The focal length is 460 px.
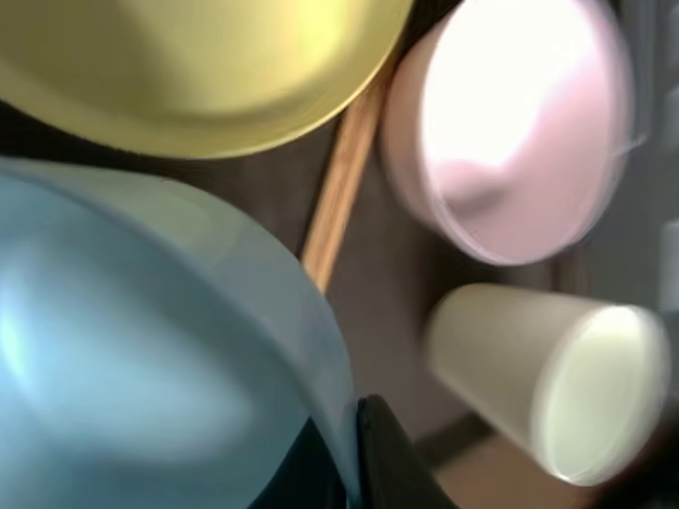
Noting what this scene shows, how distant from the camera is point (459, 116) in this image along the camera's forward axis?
23.2 cm

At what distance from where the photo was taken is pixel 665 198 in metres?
0.246

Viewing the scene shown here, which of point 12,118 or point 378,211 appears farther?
point 378,211

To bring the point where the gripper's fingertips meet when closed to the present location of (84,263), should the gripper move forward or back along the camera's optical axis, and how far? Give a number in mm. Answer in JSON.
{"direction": "forward", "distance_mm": 40}

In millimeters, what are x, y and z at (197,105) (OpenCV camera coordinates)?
(-54, -56, 174)

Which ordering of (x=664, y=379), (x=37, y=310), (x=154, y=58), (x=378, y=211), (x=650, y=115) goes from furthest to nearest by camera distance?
(x=664, y=379), (x=650, y=115), (x=378, y=211), (x=154, y=58), (x=37, y=310)

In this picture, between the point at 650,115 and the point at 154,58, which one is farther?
the point at 650,115

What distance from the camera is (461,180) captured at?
0.240 meters

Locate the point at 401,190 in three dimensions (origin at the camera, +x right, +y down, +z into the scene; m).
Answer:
(0.028, -0.029, 0.209)

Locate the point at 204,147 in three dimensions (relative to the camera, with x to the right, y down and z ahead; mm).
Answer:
(-48, -38, 163)

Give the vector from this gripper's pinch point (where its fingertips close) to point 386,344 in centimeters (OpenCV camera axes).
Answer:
(2.4, 1.2, 14.1)

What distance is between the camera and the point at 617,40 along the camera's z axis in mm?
245

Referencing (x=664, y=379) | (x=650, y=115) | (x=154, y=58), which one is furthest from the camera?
(x=664, y=379)

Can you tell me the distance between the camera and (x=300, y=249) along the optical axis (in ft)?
0.669

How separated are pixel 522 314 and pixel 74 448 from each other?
0.175 m

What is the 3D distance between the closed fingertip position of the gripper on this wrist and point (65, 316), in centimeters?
9.6

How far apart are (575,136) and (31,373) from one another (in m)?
0.247

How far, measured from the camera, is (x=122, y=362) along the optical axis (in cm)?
14.5

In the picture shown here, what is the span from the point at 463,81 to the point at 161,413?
7.75 inches

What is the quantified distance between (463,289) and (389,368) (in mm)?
57

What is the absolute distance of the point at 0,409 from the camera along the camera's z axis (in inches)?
5.33

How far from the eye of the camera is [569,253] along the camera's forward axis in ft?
0.946

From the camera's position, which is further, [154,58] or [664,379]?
[664,379]

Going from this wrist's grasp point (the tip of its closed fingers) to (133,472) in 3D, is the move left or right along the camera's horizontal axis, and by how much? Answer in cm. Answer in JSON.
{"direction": "left", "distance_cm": 6.8}

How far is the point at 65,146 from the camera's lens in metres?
0.158

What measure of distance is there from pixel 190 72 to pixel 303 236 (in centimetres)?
7.9

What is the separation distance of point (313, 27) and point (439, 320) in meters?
0.150
